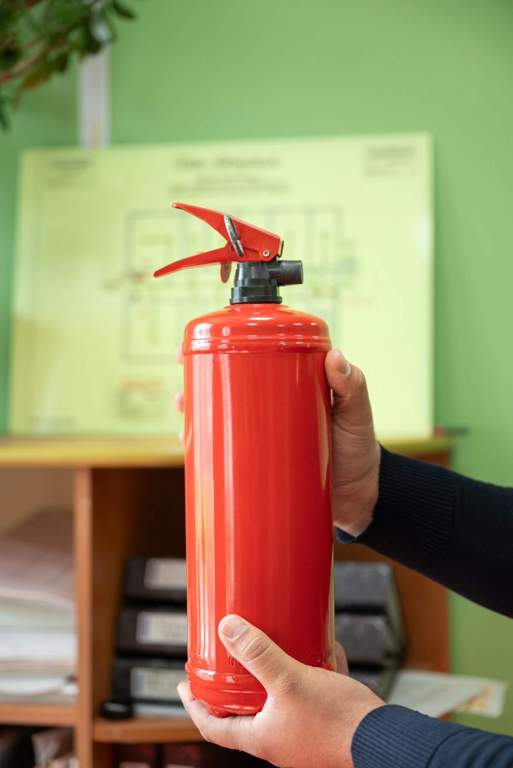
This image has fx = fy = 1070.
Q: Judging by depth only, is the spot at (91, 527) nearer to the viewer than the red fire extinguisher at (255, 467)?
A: No
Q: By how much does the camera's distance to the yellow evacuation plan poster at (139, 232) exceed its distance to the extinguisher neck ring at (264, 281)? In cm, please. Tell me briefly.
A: It's 78.6 cm deeper.
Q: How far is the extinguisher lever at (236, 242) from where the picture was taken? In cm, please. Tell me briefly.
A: The camera is 86.8 cm from the extinguisher lever at (236, 242).
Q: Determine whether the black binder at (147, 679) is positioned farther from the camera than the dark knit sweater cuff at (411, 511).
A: Yes
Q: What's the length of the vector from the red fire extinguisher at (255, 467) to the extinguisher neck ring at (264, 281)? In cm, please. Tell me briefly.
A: approx 15.6 cm
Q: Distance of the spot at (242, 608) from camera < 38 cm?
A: No
